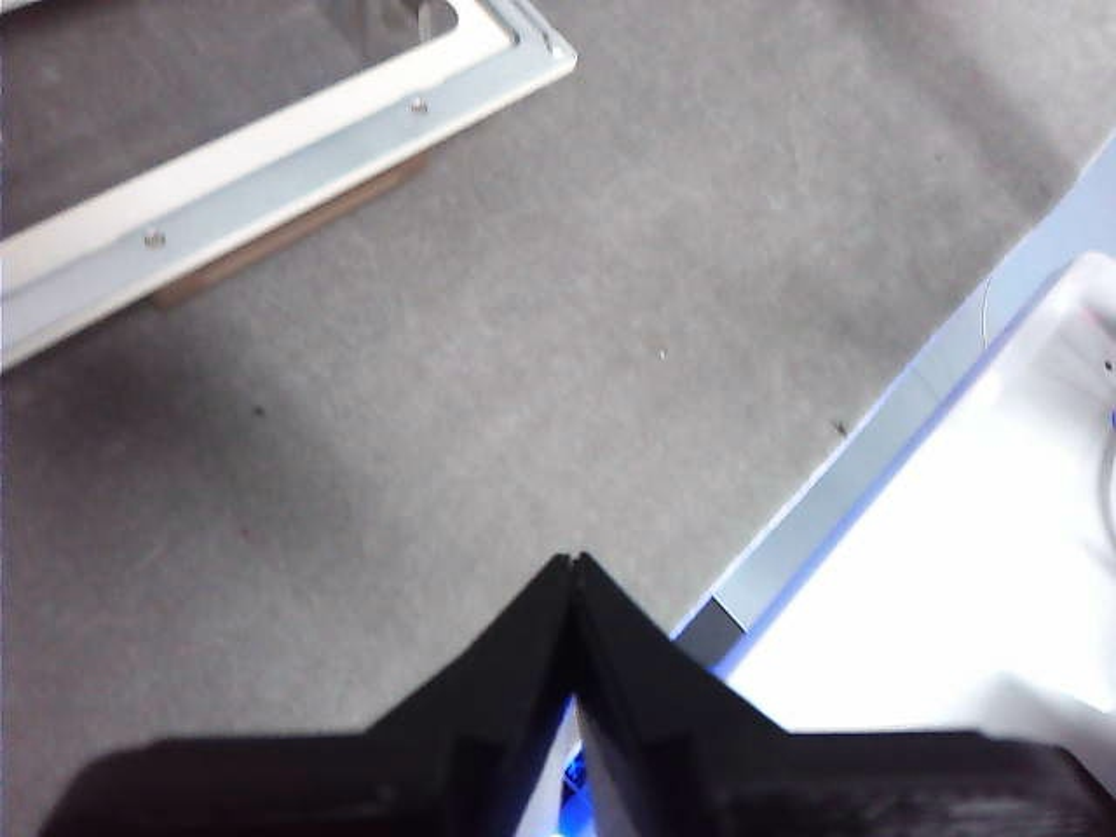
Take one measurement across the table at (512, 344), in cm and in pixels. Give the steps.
True size ≈ 23.4 cm
Edge pixels: (403, 189), (694, 602)
Apparent size = √((694 - 403)² + (602 - 189)²) = 505 px
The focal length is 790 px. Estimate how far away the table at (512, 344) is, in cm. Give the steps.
Distance = focal length · true size / apparent size = 790 · 23.4 / 505 = 36.6 cm
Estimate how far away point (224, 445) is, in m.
0.32
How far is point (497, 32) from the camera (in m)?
0.37
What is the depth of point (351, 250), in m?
0.36
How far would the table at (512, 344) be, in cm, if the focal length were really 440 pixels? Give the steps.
Distance = focal length · true size / apparent size = 440 · 23.4 / 505 = 20.4 cm
